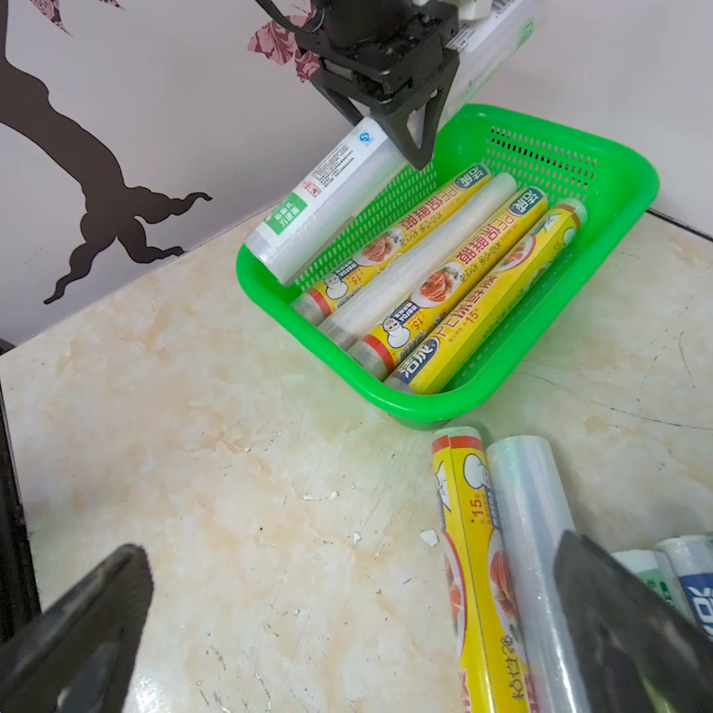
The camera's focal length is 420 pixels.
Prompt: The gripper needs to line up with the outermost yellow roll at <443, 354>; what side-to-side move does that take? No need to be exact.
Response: Close to 8 centimetres to the right.

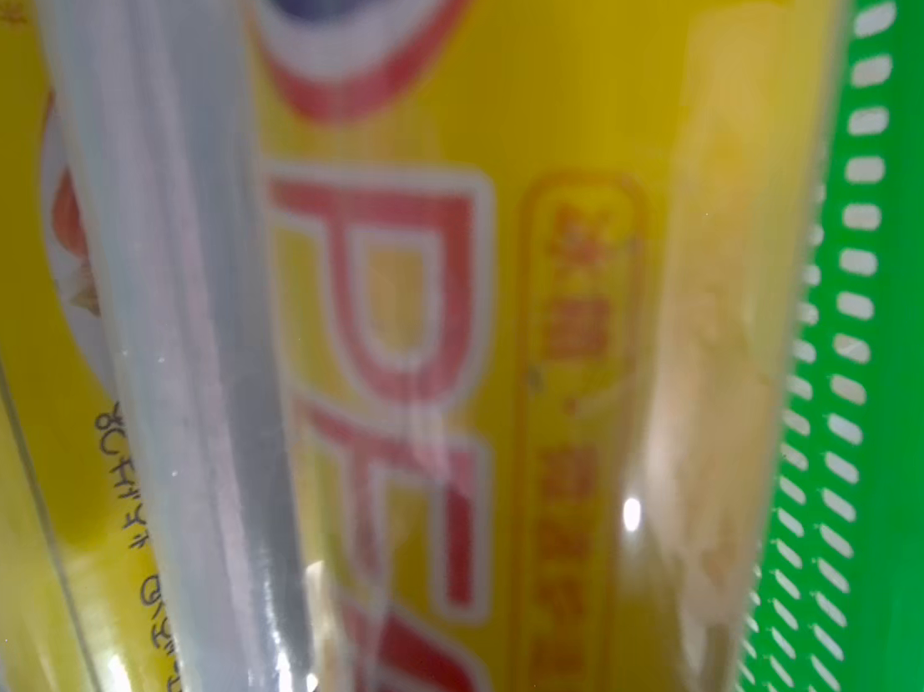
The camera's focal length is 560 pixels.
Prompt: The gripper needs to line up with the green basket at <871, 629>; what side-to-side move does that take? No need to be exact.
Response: Close to 7 centimetres to the right.

